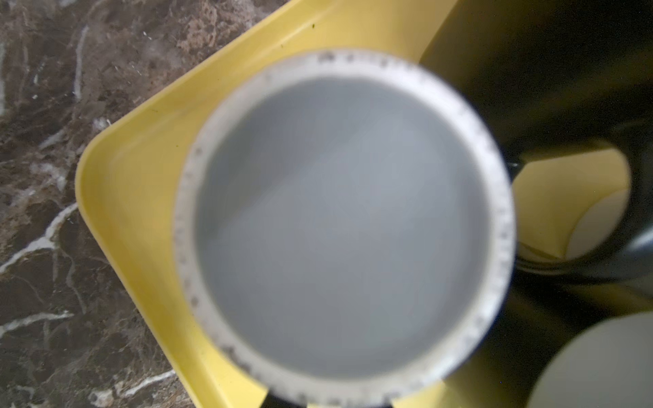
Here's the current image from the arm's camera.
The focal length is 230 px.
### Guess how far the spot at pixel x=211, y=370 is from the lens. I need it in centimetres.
Approximately 14.2 cm.

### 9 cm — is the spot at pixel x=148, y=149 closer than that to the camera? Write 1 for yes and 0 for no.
0

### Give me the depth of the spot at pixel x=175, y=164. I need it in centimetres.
13.7 cm.

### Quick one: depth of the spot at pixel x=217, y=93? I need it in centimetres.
Maybe 13.4 cm.

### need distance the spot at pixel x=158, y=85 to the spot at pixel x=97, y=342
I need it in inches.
My estimate is 6.3 in.

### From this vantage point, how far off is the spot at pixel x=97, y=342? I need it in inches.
Close to 5.9 in.

